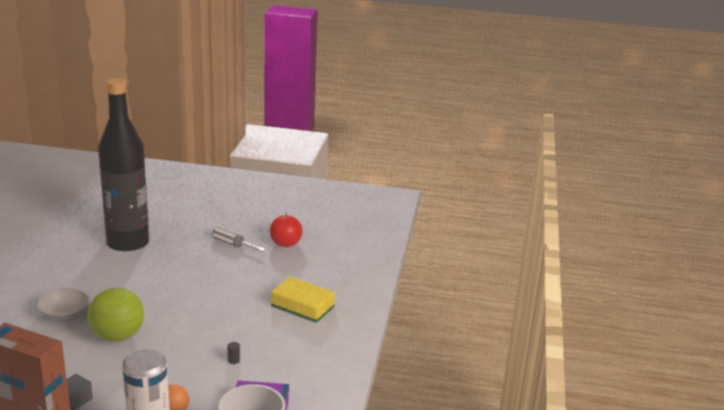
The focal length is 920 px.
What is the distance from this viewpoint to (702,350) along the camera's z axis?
8.268ft

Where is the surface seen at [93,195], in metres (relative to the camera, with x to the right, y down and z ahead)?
(-0.526, -0.019, 1.802)

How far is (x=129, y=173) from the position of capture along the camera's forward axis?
155.3cm

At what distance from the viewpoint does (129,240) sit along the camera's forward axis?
5.272ft

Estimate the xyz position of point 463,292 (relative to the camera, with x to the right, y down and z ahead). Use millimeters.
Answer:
(299, 259, 2721)

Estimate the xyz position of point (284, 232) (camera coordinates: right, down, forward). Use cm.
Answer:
(-13.7, 4.8, 162.4)

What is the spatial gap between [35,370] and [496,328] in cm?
167.9

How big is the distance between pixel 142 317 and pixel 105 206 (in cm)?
29.4

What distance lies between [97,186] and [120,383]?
643 mm

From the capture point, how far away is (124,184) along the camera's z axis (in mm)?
1558

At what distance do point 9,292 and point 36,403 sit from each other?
439mm

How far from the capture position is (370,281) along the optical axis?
5.139 ft

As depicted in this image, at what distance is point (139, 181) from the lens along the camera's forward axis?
1574 millimetres

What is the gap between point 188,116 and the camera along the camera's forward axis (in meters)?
2.261

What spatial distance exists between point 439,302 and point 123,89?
1.394 m

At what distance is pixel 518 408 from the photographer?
1.447m

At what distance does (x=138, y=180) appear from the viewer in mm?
1571
